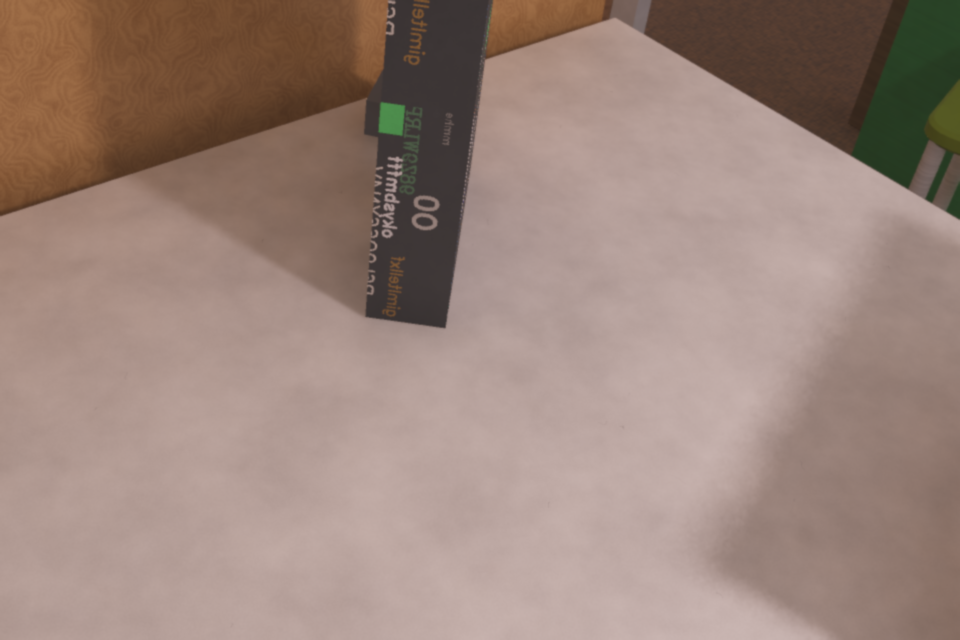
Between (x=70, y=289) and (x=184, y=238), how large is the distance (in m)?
0.087

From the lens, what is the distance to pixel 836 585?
2.151 feet

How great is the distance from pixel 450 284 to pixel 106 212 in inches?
10.07

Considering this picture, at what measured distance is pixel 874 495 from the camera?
2.331 ft

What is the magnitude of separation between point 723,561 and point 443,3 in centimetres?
33.7

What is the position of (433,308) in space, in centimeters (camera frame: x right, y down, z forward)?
(-3.0, -0.7, 76.7)

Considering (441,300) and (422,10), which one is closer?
(422,10)

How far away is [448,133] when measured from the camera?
26.89 inches

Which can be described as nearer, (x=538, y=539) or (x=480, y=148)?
(x=538, y=539)

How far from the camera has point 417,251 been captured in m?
0.739

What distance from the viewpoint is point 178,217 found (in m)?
0.834

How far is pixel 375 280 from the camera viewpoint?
2.481ft

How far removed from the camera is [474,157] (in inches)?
36.82

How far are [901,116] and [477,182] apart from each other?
5.460 ft

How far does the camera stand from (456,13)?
2.084 feet

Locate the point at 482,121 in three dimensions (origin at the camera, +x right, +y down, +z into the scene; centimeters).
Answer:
(0.2, -16.1, 97.7)

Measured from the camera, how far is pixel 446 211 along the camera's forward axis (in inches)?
28.26

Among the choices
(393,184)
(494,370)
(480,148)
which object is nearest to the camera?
(393,184)

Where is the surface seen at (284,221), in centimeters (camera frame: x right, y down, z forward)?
(-13.7, -6.9, 84.5)

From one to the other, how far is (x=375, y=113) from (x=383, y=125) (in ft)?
0.823

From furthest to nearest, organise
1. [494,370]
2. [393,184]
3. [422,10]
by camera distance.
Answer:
[494,370], [393,184], [422,10]

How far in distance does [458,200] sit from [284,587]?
24.6 cm

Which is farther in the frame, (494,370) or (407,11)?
(494,370)
